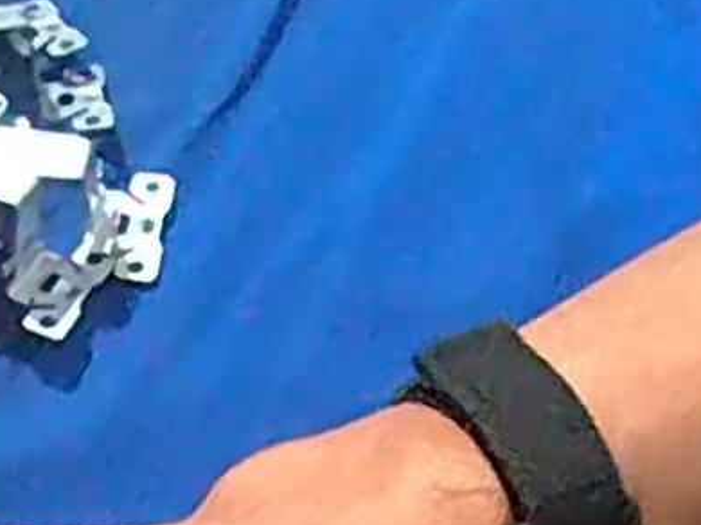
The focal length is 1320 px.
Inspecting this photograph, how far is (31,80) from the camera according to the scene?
35.9cm

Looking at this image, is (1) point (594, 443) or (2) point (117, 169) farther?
(2) point (117, 169)

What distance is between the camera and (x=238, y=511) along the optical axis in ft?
0.85

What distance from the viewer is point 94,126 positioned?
0.35 metres

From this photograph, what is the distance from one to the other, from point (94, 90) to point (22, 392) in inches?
3.62

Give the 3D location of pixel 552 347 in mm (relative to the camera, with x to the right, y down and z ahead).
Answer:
(42, 18, 279)

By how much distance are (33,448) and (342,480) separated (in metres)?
0.10

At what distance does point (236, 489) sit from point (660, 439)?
0.08 meters

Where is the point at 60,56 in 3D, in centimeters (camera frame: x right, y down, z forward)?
(-8.1, -5.8, 36.5)

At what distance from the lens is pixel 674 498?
0.865ft

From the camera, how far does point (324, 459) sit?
0.27 m

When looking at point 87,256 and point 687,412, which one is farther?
point 87,256

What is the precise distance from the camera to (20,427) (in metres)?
0.32

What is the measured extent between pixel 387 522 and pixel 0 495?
118 mm

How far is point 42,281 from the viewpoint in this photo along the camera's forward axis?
0.33 meters

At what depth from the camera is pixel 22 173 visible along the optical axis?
318 millimetres

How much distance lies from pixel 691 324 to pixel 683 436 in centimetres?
2.5

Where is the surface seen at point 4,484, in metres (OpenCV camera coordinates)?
(-0.084, 0.054, 0.320)

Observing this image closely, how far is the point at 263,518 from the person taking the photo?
0.26m
